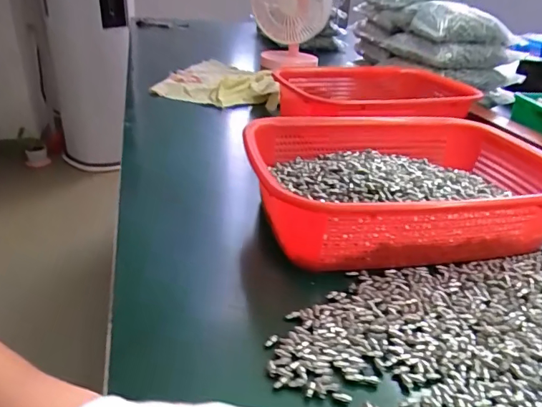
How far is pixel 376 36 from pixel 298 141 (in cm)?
55.1

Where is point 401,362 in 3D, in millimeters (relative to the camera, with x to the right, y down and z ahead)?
(82, 100, 282)

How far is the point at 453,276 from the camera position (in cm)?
36.2

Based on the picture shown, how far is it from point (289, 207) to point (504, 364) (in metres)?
0.17

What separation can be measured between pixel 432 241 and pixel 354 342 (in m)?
0.12

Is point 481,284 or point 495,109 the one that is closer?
point 481,284

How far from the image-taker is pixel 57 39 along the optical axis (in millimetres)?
2104

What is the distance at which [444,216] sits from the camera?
1.127 feet

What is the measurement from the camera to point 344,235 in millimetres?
341

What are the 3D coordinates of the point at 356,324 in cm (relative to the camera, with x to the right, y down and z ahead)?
(5.8, 8.2, 30.7)

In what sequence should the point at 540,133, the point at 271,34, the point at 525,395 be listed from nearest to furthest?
the point at 525,395 < the point at 540,133 < the point at 271,34

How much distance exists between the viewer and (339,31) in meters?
1.28

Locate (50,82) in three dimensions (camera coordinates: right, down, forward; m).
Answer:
(-1.052, -0.581, 2.249)

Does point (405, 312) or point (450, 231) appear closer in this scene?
point (405, 312)

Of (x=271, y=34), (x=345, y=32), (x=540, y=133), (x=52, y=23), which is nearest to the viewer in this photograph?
(x=540, y=133)

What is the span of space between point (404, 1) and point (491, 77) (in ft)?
0.71

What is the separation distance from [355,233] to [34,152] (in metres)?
2.19

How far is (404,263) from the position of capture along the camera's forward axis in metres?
0.37

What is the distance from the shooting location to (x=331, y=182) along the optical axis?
419 mm

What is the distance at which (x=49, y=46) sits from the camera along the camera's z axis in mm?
2163

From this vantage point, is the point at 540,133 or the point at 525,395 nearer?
the point at 525,395

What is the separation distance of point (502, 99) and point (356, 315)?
0.73 m

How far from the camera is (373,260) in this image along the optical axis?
1.192 feet
